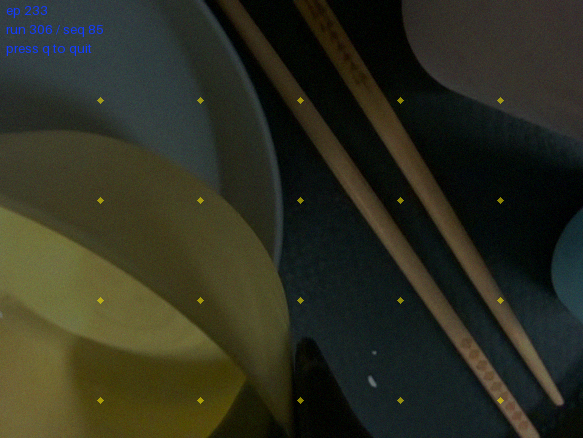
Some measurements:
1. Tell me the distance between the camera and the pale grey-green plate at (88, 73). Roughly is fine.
0.12 m
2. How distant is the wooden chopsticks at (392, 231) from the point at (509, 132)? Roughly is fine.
0.05 m
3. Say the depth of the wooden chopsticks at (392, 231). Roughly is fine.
0.14 m
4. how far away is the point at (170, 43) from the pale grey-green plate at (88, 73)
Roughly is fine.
0.03 m
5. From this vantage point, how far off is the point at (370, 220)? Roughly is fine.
0.14 m
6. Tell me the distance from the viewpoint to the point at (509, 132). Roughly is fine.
0.14 m
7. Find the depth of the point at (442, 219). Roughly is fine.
0.14 m
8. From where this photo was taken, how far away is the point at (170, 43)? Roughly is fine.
0.12 m
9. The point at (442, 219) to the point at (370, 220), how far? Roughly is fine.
0.03 m
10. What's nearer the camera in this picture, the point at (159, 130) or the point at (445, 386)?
The point at (159, 130)
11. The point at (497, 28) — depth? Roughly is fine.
0.07 m
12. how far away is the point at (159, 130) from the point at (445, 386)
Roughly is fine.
0.16 m
